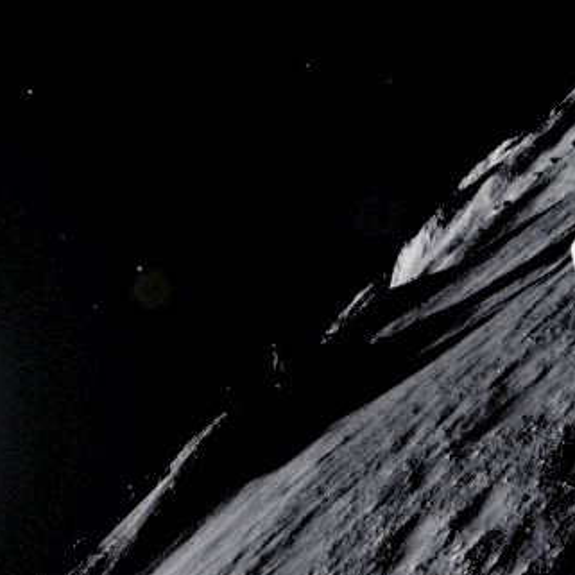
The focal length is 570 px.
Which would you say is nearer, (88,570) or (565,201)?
(88,570)

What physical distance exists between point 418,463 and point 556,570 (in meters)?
4.60

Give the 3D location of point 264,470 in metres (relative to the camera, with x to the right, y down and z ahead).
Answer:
(-0.89, 6.30, 20.22)

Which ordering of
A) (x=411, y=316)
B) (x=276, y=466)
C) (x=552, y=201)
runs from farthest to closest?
1. (x=552, y=201)
2. (x=411, y=316)
3. (x=276, y=466)

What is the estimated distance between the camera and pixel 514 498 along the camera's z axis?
5.56 meters

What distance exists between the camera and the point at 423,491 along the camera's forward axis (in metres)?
7.47

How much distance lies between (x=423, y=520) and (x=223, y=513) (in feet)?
44.0

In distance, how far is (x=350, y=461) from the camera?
12.2 metres

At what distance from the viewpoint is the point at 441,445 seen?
8702 mm

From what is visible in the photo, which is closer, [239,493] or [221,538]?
[221,538]

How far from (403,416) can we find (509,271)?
47.6 feet

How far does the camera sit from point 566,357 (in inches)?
326

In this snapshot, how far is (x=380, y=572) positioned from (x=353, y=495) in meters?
3.43

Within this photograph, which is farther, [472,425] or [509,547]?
[472,425]

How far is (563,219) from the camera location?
30.7 m

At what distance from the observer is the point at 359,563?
22.4ft

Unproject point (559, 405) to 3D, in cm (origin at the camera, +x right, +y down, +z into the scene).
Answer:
(307, 133, 686)

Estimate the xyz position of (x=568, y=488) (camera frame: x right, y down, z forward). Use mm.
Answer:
(2318, 1660, 5053)

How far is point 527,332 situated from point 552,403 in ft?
15.2

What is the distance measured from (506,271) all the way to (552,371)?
1883cm

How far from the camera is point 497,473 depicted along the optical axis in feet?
20.9

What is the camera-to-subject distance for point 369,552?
6.90m

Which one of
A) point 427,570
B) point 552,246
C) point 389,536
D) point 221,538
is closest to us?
point 427,570
